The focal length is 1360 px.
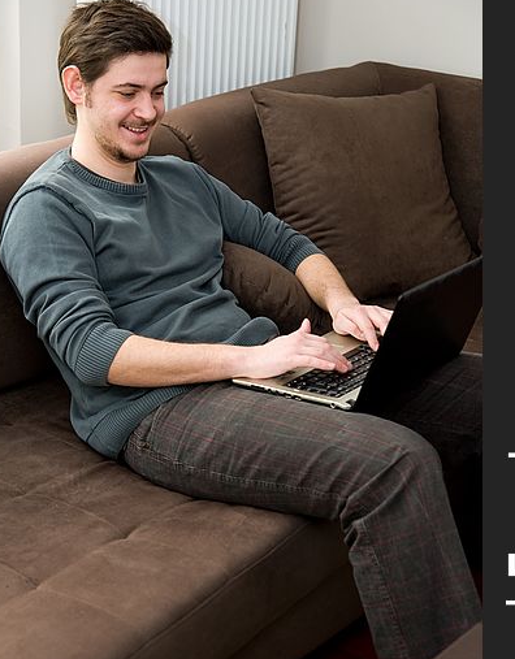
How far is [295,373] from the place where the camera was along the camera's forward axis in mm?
2196

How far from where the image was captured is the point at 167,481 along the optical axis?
2.09 m

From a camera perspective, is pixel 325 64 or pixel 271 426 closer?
pixel 271 426

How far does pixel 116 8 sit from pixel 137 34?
7 cm

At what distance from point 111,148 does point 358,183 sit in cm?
84

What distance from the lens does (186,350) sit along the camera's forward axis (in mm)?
2096

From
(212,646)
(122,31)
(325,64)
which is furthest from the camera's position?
(325,64)

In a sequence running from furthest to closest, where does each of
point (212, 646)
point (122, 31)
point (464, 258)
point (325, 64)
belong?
point (325, 64)
point (464, 258)
point (122, 31)
point (212, 646)

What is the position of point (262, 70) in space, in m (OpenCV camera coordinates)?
(0.01, -0.68, 3.61)

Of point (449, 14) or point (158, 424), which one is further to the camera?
point (449, 14)

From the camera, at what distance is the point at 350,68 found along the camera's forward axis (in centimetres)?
335

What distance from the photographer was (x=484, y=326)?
145cm

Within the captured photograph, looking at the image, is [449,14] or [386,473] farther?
[449,14]

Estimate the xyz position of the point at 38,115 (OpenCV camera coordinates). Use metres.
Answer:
(-0.50, -0.49, 3.12)

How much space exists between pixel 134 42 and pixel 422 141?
1.06 m

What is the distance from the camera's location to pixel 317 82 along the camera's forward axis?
10.4 feet

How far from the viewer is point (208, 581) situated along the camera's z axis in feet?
6.04

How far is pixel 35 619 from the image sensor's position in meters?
1.70

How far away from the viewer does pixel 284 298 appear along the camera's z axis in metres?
2.49

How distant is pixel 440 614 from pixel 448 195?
147 centimetres

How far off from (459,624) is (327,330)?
860mm

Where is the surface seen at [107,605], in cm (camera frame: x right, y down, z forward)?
(-19, 36, 175)

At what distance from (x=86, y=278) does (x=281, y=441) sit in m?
0.40
